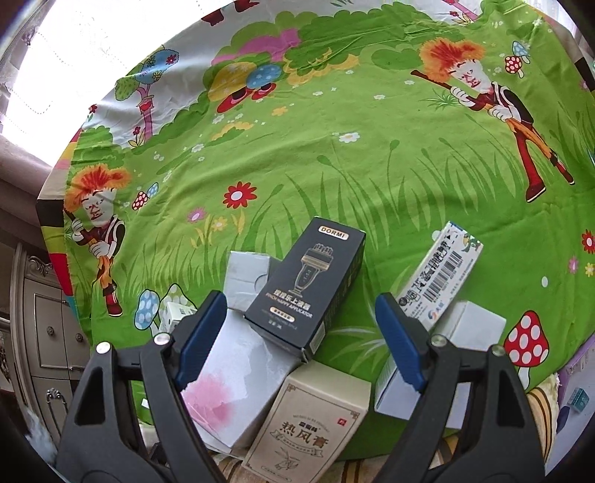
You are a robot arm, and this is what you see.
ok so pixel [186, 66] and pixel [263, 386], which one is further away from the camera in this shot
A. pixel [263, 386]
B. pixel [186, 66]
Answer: B
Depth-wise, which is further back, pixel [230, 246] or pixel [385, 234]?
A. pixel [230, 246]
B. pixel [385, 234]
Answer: A
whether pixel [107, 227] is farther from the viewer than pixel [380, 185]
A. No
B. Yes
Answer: B
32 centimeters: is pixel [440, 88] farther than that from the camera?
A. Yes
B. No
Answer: B
